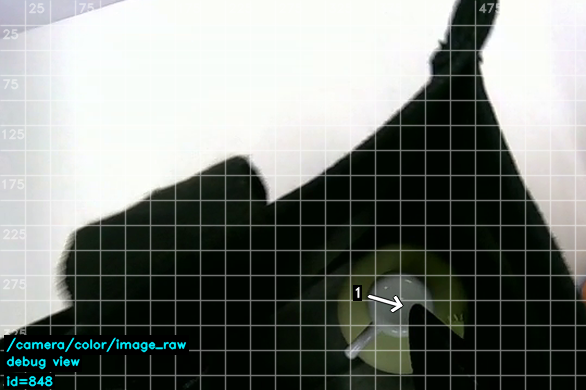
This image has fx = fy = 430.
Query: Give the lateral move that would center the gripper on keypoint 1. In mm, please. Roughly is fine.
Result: right: 27
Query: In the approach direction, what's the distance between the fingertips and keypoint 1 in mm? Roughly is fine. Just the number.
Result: 24
